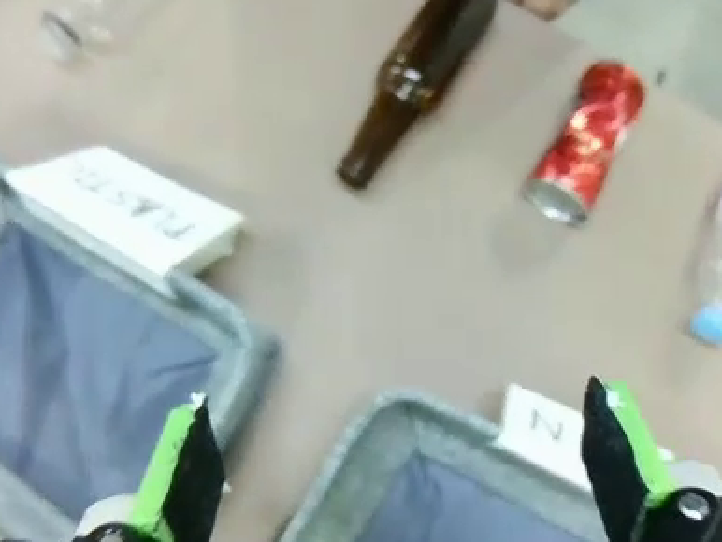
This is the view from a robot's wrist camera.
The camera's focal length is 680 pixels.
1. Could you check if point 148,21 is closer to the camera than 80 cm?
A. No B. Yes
B. Yes
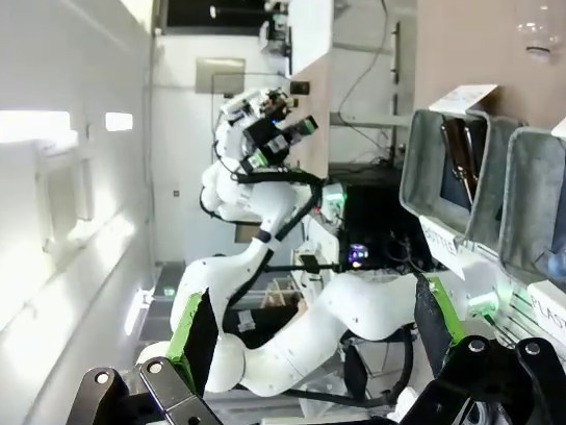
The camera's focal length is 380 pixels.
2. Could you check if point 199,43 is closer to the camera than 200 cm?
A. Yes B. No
B. No
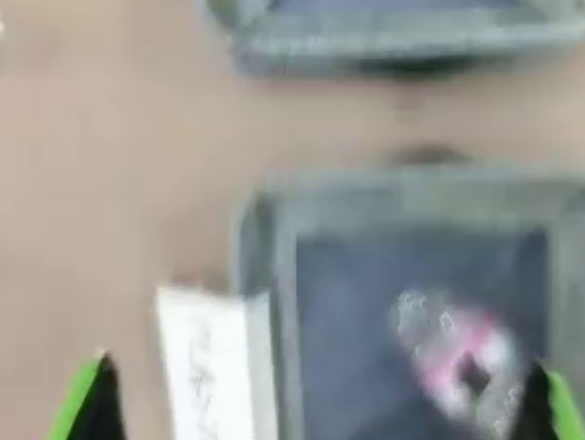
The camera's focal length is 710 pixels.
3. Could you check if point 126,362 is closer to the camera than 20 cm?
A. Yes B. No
B. No
